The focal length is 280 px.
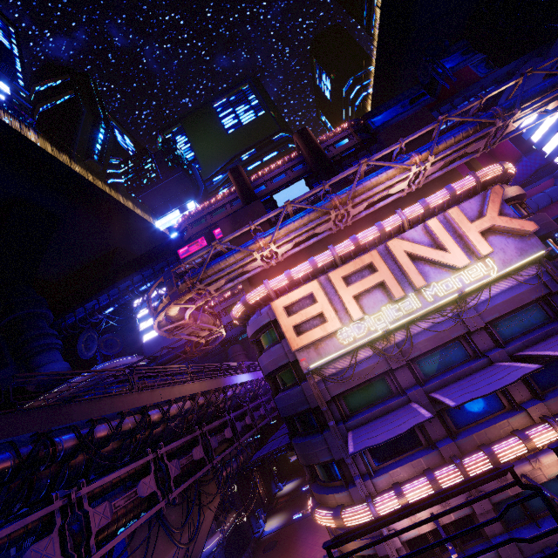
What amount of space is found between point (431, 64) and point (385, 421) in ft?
217

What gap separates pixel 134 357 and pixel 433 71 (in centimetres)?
7605

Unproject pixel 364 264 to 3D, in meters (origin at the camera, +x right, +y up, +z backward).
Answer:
(5.27, 0.88, -17.12)

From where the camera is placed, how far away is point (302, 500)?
145ft

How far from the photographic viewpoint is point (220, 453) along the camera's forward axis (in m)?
21.9

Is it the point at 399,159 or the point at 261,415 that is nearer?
the point at 399,159

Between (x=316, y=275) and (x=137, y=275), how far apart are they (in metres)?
45.7

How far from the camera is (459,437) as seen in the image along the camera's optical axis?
15.4 meters

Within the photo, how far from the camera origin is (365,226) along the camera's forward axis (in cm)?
2298

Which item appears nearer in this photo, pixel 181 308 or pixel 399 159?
pixel 399 159

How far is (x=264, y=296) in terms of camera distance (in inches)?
763

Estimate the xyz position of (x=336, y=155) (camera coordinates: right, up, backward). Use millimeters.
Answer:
(12008, 25550, -57781)

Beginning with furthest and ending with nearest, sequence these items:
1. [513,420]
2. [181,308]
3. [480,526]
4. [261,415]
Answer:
[261,415]
[181,308]
[513,420]
[480,526]

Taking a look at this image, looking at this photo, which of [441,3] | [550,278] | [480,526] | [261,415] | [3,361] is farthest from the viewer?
[441,3]

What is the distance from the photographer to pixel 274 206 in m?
52.2

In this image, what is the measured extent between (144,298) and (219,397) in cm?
4091

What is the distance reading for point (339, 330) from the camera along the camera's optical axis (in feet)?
55.7

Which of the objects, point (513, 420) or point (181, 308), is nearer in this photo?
point (513, 420)

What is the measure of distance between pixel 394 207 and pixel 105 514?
25.3 m

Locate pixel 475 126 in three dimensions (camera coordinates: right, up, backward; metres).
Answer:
(10.88, 8.42, -15.45)

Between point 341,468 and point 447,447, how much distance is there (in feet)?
19.6

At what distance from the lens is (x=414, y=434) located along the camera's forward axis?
1630 cm

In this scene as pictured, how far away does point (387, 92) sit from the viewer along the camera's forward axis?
262 ft
